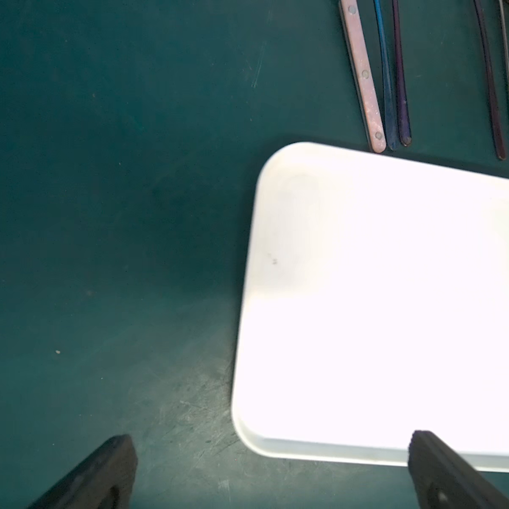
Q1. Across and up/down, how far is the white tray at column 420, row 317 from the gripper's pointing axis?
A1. right: 13.1 cm, then down: 6.0 cm

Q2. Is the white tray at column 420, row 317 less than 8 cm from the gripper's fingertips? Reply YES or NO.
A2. NO

